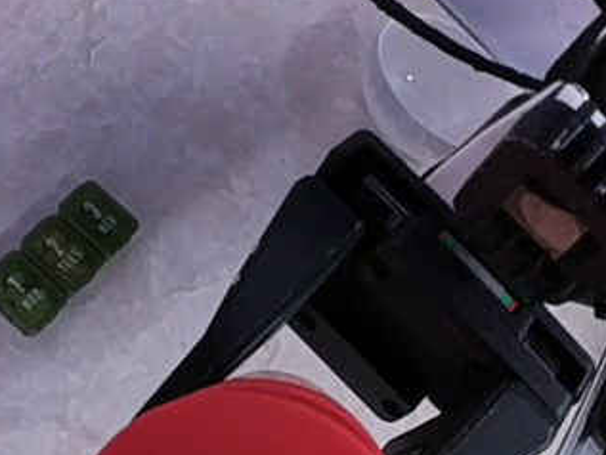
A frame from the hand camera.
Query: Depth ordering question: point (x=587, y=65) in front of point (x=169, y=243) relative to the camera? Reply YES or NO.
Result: YES
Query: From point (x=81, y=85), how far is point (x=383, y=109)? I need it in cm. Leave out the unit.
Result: 20.1
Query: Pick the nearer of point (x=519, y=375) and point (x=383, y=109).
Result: point (x=519, y=375)
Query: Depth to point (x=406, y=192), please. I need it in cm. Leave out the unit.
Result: 18.9
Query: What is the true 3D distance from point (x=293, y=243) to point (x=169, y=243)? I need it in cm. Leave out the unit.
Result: 23.9
